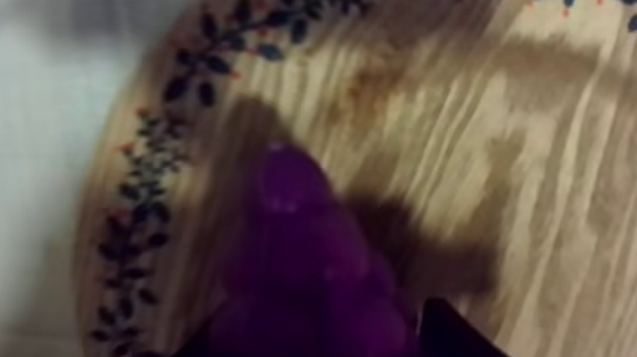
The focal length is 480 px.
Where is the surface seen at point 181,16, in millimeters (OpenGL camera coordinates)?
(-46, 54, -149)

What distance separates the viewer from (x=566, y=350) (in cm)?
18.2

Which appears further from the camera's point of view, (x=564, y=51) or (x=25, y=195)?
(x=25, y=195)

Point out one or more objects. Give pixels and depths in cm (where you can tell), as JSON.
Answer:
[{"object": "grapes", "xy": [307, 259]}, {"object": "board", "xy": [551, 153], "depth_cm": 16.1}]

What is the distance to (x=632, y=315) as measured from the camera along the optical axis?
17.6cm

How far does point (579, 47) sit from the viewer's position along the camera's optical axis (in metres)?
0.15

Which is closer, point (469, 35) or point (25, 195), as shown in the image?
point (469, 35)

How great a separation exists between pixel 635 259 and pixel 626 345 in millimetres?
45

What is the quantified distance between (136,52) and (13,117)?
2.50 inches

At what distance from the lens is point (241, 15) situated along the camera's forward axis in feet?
0.49

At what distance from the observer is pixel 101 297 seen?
175 millimetres

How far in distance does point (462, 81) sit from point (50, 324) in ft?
0.67

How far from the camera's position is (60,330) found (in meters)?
0.19

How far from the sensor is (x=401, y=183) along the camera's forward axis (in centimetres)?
16.6

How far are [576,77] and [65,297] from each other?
22.5 centimetres

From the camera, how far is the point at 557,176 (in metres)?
0.16

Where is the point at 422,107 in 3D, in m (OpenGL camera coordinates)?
(0.035, 0.024, -0.159)
